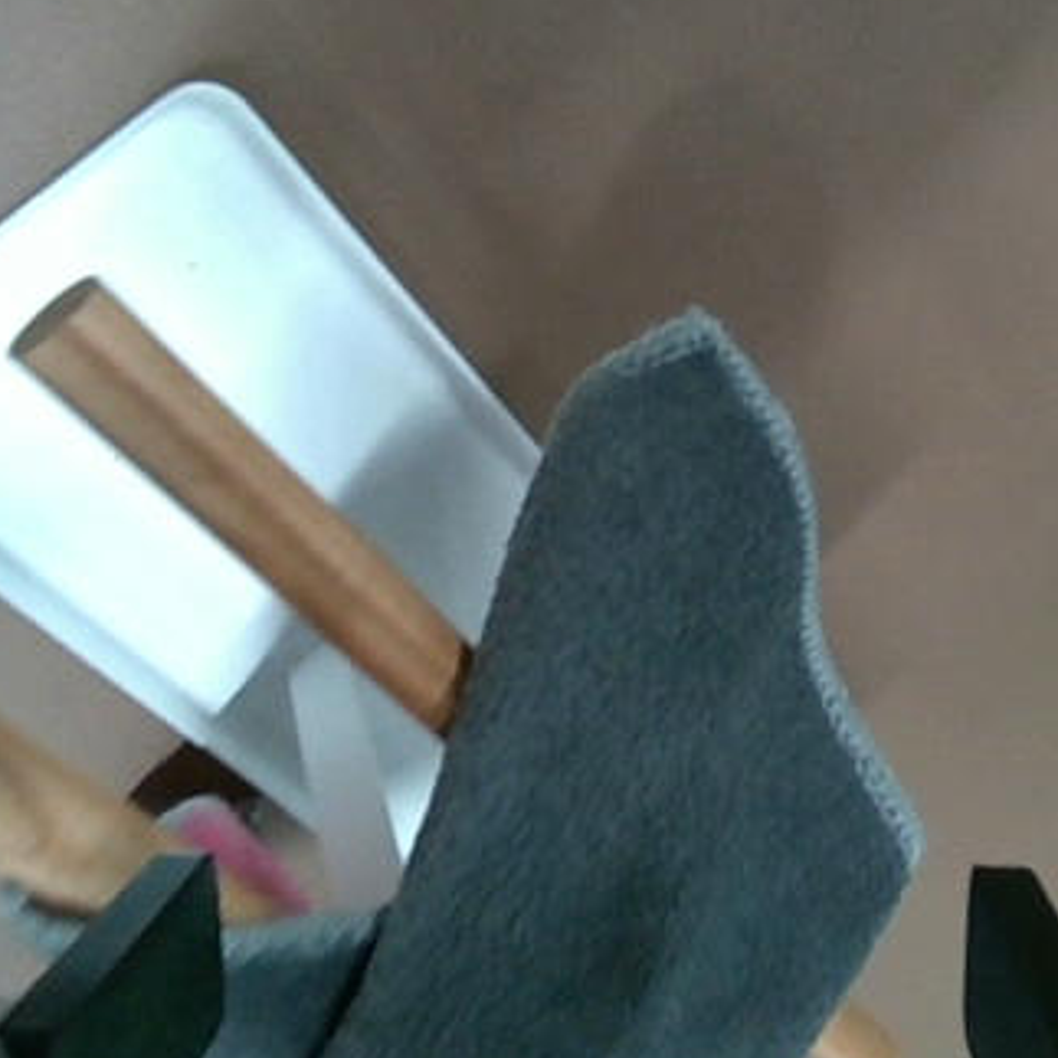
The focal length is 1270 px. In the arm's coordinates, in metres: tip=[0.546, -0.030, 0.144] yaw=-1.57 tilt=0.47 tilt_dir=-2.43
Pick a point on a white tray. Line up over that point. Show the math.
White tray: pixel (194, 250)
Going straight down, the gripper lands at: (553, 825)
Offset right in the picture ≈ -0.041 m
Offset up in the picture ≈ 0.059 m
Picture right, in the arm's axes = (cos(yaw), sin(yaw)) = (cos(-1.57), sin(-1.57)) = (0.001, -1.000)
Picture up, in the arm's axes = (-sin(yaw), cos(yaw)) = (1.000, 0.001)
Move = offset right · picture right + offset up · picture up = -0.041 · (0.001, -1.000) + 0.059 · (1.000, 0.001) = (0.059, 0.041) m
New position = tip + move = (0.546, -0.030) + (0.059, 0.041) = (0.605, 0.011) m
Length of the move = √(0.059² + 0.041²) = 0.072 m
Lined up before the move (within 0.02 m)? 0.072 ≥ 0.02, so no
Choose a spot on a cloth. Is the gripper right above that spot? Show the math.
Cloth: pixel (617, 777)
Going straight down, the gripper lands at: (553, 825)
Offset right in the picture ≈ 0.011 m
Offset up in the picture ≈ 0.004 m
Picture right, in the arm's axes = (cos(yaw), sin(yaw)) = (cos(-1.57), sin(-1.57)) = (0.001, -1.000)
Picture up, in the arm's axes = (-sin(yaw), cos(yaw)) = (1.000, 0.001)
Move = offset right · picture right + offset up · picture up = 0.011 · (0.001, -1.000) + 0.004 · (1.000, 0.001) = (0.004, -0.011) m
New position = tip + move = (0.546, -0.030) + (0.004, -0.011) = (0.550, -0.041) m
Length of the move = √(0.004² + (-0.011)²) = 0.012 m
Lined up (within 0.02 m)? 0.012 < 0.02, so yes
